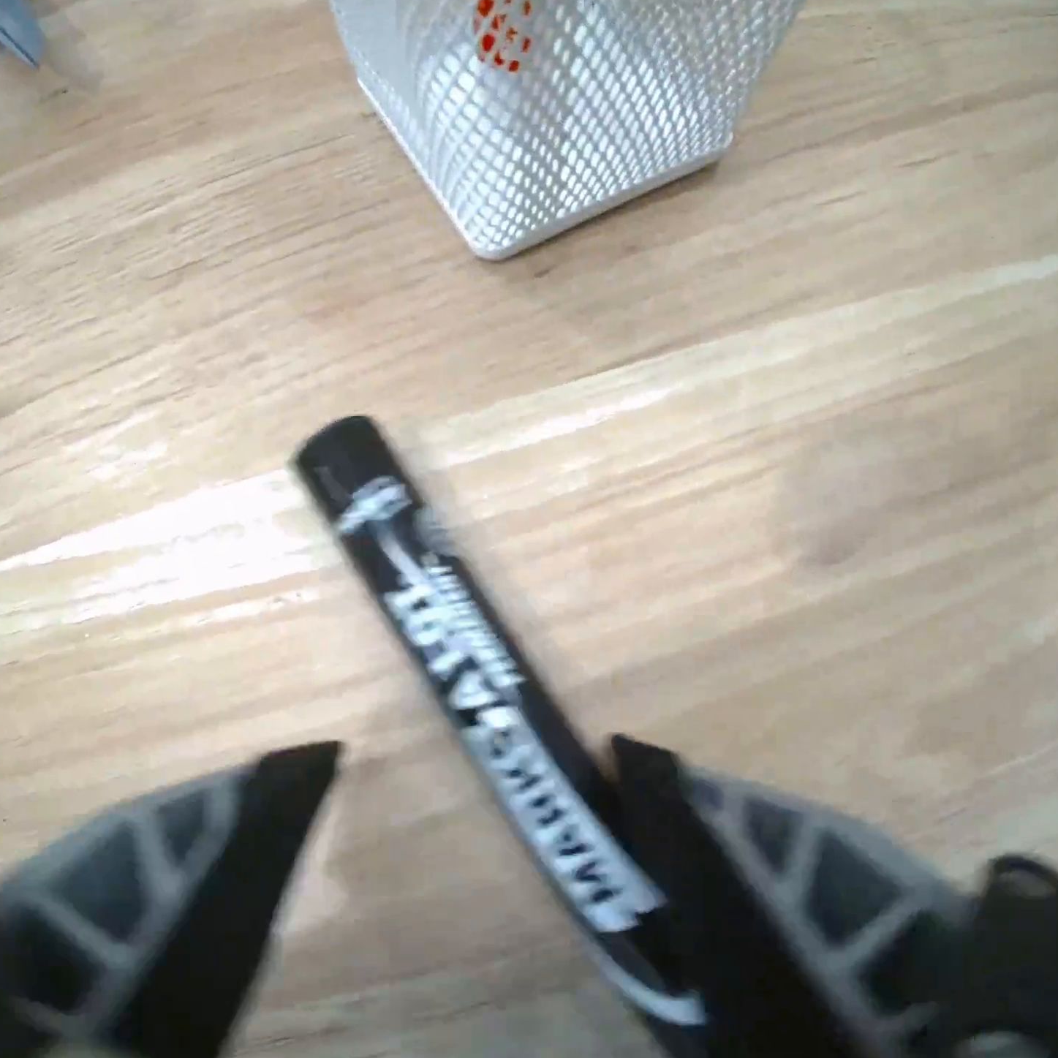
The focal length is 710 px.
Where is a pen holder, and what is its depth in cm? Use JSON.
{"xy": [564, 28], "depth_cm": 9.6}
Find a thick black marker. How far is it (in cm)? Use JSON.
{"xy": [544, 779], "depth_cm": 10.7}
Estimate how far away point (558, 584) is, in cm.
13.8
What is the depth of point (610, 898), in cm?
10.5
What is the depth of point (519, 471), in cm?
14.4
